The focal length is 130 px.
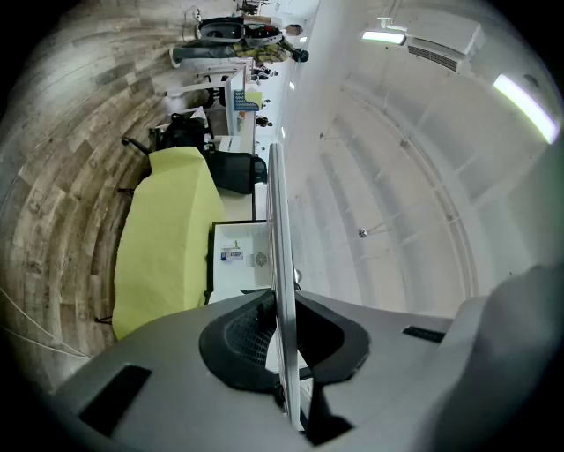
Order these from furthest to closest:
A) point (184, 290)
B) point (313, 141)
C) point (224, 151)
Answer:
point (313, 141), point (224, 151), point (184, 290)

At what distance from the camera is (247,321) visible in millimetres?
70

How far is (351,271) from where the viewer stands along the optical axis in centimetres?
214.0

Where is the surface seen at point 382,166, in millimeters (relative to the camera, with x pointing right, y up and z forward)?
(1500, 886, 1631)

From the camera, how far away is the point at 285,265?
0.277 ft

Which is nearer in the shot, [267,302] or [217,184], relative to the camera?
[267,302]

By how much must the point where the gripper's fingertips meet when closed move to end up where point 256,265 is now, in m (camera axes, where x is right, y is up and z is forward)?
(-0.189, -0.224, 0.778)

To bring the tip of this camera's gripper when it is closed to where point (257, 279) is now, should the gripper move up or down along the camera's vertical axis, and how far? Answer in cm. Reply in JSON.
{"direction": "down", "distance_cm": 31.4}

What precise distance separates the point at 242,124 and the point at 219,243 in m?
1.88

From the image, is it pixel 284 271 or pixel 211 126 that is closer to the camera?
pixel 284 271

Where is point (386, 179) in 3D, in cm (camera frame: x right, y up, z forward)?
(151.0, 66.7, 160.4)

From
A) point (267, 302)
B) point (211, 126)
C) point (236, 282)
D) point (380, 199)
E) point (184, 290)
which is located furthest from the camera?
point (380, 199)

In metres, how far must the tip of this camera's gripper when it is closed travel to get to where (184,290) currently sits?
0.52

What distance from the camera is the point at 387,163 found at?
1555 millimetres

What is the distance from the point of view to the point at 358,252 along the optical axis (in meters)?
2.13

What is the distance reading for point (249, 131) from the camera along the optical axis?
168.7cm

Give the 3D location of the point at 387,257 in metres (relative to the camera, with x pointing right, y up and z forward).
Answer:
(1.515, -0.468, 1.619)

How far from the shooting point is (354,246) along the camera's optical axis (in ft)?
7.30

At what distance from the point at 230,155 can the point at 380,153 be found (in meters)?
2.12

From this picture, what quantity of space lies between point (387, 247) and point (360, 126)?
2149mm

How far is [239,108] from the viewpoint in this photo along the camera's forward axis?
4.230 feet

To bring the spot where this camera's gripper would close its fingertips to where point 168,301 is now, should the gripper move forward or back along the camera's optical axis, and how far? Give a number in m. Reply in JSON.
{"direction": "forward", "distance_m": 0.260}

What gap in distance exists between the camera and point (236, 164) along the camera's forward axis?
124.0cm

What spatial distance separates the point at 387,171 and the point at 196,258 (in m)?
2.38

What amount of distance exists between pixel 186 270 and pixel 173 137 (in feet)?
3.37

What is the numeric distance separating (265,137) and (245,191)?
4944 mm

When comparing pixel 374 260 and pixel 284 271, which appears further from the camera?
pixel 374 260
